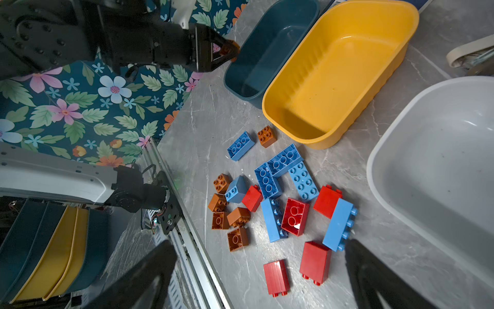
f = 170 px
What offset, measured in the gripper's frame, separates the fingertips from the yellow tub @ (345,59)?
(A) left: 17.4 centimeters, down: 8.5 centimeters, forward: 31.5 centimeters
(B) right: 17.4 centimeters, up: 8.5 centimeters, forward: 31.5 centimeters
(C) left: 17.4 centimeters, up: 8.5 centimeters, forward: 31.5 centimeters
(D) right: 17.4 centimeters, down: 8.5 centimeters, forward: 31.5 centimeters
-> (B)
